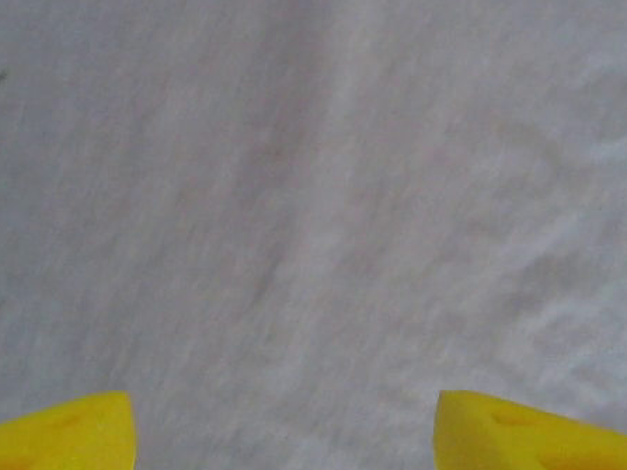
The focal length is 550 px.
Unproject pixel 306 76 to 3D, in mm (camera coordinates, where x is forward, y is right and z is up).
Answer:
(164, -2, 48)

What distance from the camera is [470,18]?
192 mm

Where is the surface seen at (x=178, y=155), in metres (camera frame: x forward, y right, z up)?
(0.149, -0.037, 0.022)

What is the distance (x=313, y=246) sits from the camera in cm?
17.3

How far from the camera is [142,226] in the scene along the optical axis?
14.7 centimetres

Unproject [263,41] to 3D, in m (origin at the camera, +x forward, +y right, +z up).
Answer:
(0.156, -0.015, 0.056)

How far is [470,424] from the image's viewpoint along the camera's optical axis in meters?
0.08

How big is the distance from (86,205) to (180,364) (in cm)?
5.2

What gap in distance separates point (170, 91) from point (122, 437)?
0.301 ft

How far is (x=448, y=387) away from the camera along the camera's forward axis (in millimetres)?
208

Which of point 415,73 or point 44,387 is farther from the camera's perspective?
point 415,73

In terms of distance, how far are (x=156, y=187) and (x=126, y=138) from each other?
0.050 ft

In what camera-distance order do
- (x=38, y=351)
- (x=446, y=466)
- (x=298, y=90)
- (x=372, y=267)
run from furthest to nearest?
1. (x=372, y=267)
2. (x=298, y=90)
3. (x=38, y=351)
4. (x=446, y=466)

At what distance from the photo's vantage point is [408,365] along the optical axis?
0.20 m

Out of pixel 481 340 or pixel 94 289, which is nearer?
pixel 94 289

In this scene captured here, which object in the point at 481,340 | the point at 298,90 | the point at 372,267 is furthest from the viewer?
the point at 481,340

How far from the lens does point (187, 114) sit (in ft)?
0.49

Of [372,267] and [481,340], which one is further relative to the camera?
[481,340]

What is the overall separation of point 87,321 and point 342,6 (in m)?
0.12

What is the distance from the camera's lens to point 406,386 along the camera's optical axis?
198 mm

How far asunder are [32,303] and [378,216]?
106mm

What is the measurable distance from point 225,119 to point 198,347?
6.6 cm

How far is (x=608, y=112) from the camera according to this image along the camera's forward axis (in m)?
0.23
